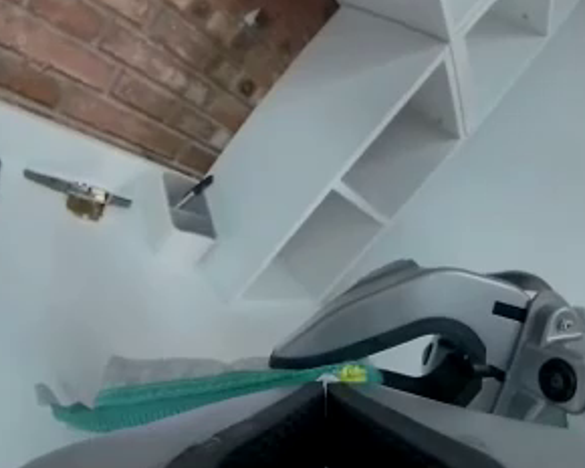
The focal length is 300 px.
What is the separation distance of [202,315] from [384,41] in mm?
482

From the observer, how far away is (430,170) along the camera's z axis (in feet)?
1.945

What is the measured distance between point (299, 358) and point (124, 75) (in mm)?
519

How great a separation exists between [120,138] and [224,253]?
28.5 cm

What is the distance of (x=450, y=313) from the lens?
0.116m

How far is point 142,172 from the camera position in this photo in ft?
1.575

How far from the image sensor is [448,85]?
413 millimetres

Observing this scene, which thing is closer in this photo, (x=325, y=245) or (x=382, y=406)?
(x=382, y=406)

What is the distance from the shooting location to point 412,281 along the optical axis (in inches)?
4.69

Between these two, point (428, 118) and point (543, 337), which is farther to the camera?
point (428, 118)

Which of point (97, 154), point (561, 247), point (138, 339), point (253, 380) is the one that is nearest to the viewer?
point (253, 380)

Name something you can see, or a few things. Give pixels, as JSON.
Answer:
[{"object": "teal zipper", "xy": [148, 400]}]

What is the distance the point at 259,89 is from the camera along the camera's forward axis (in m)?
0.601

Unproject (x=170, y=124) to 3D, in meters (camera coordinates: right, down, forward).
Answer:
(-0.233, -0.207, 0.544)

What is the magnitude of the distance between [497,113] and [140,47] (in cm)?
86.1

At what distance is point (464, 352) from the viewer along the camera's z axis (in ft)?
0.386

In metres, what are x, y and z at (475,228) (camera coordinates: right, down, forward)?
(0.467, -0.013, 0.703)

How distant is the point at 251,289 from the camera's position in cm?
53.7
